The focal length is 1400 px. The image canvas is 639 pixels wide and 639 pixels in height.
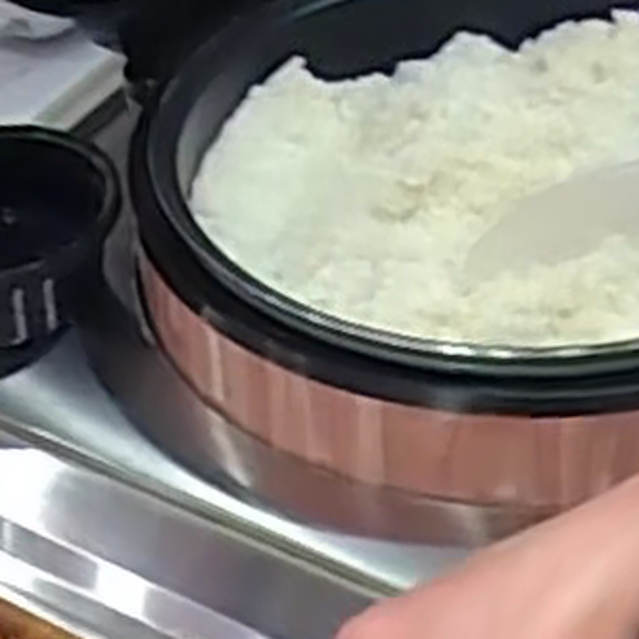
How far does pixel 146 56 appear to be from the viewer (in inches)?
37.28

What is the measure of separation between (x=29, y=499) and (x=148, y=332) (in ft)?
0.452

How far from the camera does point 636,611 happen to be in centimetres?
37.2

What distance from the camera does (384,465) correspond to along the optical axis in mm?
746

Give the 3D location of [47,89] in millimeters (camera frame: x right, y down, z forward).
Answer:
(-212, -178, 1091)

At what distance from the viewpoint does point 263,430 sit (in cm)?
77.5

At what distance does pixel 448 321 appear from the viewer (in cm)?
89.7

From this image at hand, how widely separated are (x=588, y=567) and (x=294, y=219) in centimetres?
57.1

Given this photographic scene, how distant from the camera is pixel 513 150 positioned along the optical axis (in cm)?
96.9

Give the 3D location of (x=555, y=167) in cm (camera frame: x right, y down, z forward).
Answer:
(16.0, -10.2, 97.2)

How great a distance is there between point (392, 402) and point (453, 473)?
0.055 metres

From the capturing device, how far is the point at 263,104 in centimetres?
98.7

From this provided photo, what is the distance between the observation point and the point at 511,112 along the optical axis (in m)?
0.973

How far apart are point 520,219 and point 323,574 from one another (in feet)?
0.946

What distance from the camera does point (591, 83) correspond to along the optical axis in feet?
3.201

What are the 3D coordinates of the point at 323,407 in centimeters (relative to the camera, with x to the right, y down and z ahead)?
(0.2, 4.7, 73.9)

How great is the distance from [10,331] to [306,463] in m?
0.202
